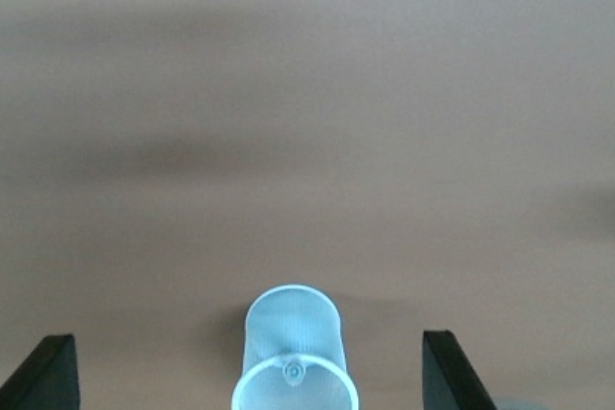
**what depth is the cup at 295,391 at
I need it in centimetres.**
48.6 cm.

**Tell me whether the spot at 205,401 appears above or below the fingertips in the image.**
Below.

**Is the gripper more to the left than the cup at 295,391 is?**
Yes.

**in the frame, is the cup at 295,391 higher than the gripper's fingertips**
No.

